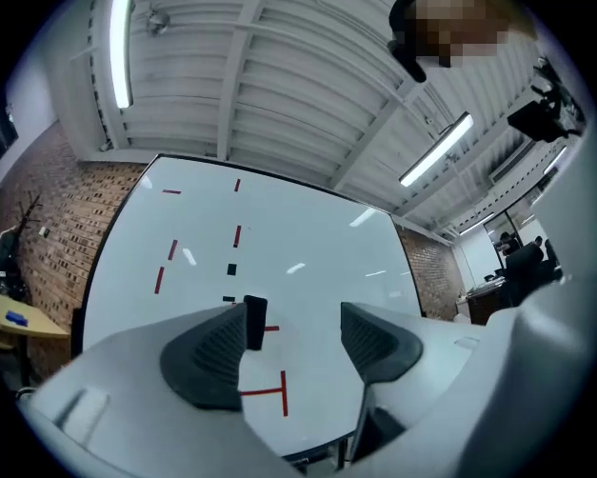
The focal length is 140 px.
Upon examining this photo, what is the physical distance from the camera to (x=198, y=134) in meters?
1.260

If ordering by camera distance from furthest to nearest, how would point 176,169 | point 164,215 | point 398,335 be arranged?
point 176,169 → point 164,215 → point 398,335

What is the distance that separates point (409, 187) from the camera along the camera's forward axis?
7.172 feet

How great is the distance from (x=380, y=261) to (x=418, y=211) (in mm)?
3433

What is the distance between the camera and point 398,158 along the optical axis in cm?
168.0

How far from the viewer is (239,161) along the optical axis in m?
1.691

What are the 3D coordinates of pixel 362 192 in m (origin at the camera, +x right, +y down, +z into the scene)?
(1.112, -0.804, 2.319)

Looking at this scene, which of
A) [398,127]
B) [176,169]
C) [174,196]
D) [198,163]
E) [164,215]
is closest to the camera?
[164,215]

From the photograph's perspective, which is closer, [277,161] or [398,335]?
[398,335]

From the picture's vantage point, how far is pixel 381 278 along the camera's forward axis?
510 mm

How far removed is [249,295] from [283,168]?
1914mm

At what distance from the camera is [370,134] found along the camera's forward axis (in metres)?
1.331

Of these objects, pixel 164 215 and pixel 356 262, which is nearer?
pixel 164 215

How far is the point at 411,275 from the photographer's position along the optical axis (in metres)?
0.611

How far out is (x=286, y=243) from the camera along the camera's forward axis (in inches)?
16.54

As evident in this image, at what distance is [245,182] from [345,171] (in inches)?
66.38

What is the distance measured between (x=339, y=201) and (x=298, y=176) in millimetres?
1581

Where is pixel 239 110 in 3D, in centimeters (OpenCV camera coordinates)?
(-61.8, -134.6, 113.8)

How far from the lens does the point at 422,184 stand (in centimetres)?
212.2

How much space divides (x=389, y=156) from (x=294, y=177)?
141.6cm

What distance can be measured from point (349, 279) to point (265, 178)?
47.3cm

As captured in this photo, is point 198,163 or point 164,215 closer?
point 164,215

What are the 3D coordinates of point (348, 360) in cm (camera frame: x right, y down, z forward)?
(13.7, 33.6, 31.7)
